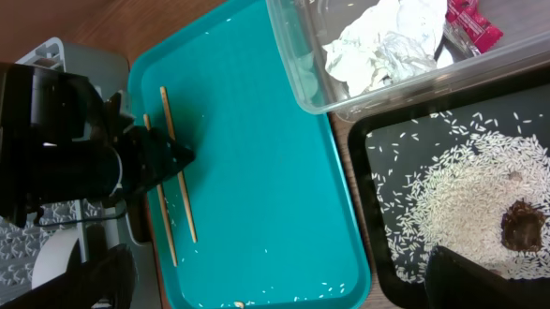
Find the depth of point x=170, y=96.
The range from the camera to point x=170, y=96 is 466mm.
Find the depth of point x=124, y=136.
The range from the camera to point x=124, y=136 is 356mm.
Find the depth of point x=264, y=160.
The range from the camera to point x=264, y=160 is 388mm.
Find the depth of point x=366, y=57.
The range from the camera to point x=366, y=57 is 298mm.
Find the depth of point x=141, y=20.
The range from the camera to point x=141, y=20 is 504mm.
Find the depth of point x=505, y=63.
The range from the camera to point x=505, y=63 is 242mm.
